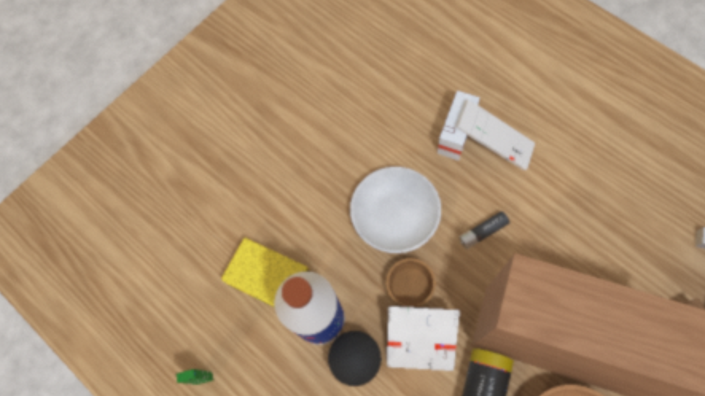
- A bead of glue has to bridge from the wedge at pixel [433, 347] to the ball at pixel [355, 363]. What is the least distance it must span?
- approx. 0.4 inches
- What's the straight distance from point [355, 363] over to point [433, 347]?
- approx. 4.2 inches
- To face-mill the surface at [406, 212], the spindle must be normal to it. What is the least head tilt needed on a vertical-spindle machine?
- approx. 0 degrees
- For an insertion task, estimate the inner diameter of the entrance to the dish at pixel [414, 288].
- approx. 2.3 inches
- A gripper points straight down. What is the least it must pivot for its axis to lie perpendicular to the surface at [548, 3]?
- approx. 0 degrees
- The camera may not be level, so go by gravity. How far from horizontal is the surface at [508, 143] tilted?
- approx. 30 degrees
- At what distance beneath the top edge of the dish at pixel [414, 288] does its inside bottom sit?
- approx. 1.0 inches
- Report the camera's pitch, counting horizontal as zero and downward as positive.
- approx. 70 degrees
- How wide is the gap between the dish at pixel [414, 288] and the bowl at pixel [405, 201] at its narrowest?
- approx. 0.4 inches
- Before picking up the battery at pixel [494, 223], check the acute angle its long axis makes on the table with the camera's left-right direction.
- approx. 30 degrees
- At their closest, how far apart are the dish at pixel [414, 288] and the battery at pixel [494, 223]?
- approx. 2.3 inches
